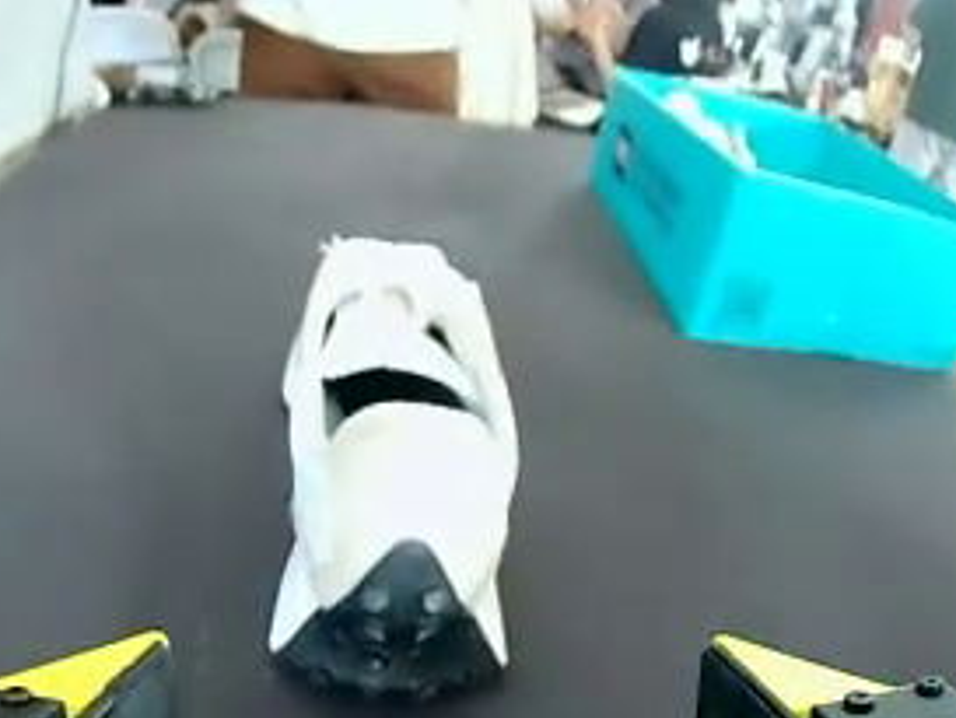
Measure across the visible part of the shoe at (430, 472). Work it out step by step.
True size ≈ 7.5 cm
Endpoints: (297, 466), (514, 477)
Apparent size = sqrt((514 - 297)^2 + (477 - 466)^2) = 217 px
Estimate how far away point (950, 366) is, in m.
0.57
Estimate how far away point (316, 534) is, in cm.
24.6
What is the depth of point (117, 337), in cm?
44.7
